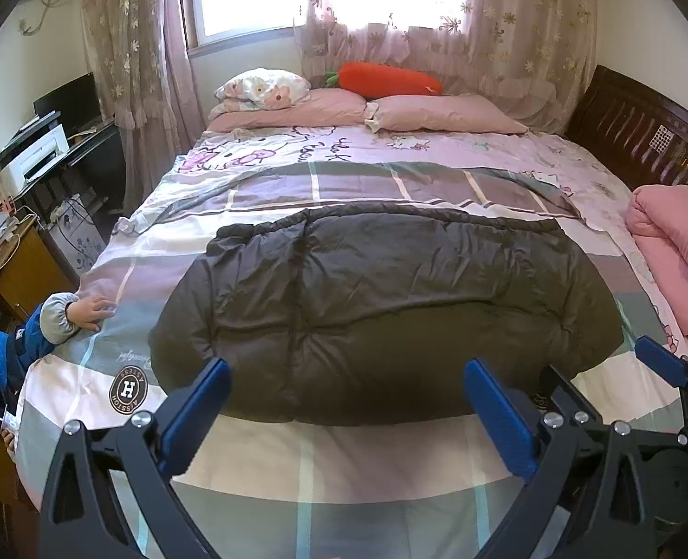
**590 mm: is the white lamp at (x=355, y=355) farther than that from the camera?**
white lamp not found

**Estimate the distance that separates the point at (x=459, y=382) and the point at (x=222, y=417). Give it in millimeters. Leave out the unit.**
275

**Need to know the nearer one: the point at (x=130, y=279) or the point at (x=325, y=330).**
point at (x=325, y=330)

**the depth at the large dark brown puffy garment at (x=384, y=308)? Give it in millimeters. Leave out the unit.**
257

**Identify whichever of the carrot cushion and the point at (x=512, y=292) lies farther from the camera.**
carrot cushion

